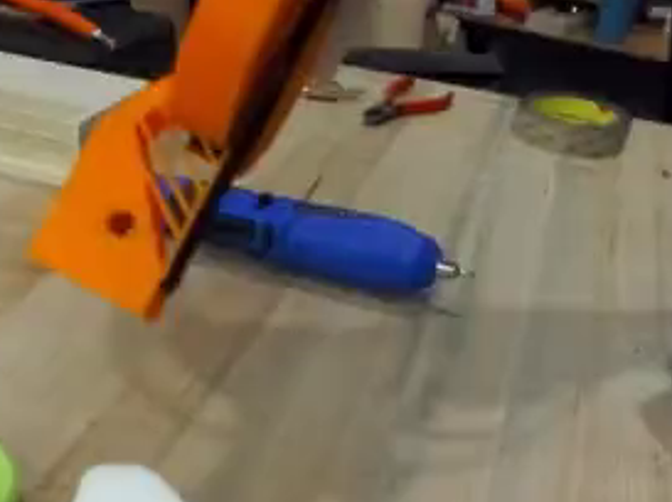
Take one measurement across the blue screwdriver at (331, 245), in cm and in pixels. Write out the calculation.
True size ≈ 4.6 cm
Endpoints: (323, 280), (341, 208)
Size in the image = √((341 - 323)² + (280 - 208)²) = 74 px
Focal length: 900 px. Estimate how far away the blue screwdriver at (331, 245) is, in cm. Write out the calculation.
Depth = focal length × true size / size in the image = 900 × 4.6 / 74 = 55.9 cm
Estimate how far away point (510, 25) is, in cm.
184.1
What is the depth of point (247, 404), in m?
0.458
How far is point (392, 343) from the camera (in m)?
0.520
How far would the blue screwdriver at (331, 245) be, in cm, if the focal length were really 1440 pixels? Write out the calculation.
Depth = focal length × true size / size in the image = 1440 × 4.6 / 74 = 89.5 cm
